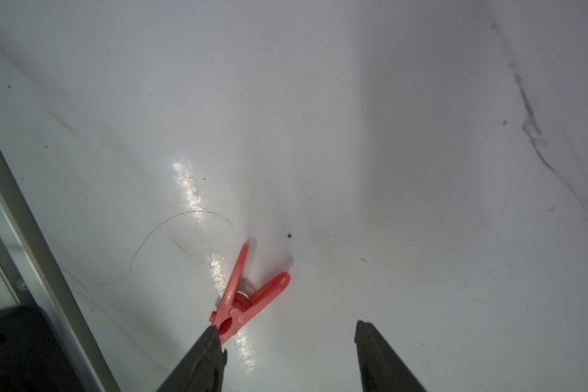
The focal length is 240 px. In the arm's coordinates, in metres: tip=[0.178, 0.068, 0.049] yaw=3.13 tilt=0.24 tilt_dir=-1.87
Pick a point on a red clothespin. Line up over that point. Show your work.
Red clothespin: at (237, 309)
Going straight down, the gripper lands at: (275, 280)
Error right in the image ~ -0.020 m
Error up in the image ~ -0.011 m
Image right, in the arm's axes = (cos(yaw), sin(yaw)) = (cos(3.13), sin(3.13)) = (-1.000, 0.012)
Image up, in the arm's axes = (-sin(yaw), cos(yaw)) = (-0.012, -1.000)
Move = error right * image right + error up * image up = -0.020 * (-1.000, 0.012) + (-0.011) * (-0.012, -1.000) = (0.020, 0.011) m
Target = tip + move = (0.178, 0.068) + (0.020, 0.011) = (0.198, 0.079) m
Distance to move = sqrt(0.020**2 + 0.011**2) = 0.023 m
Lined up already (within 0.02 m)? 0.023 >= 0.02, so no
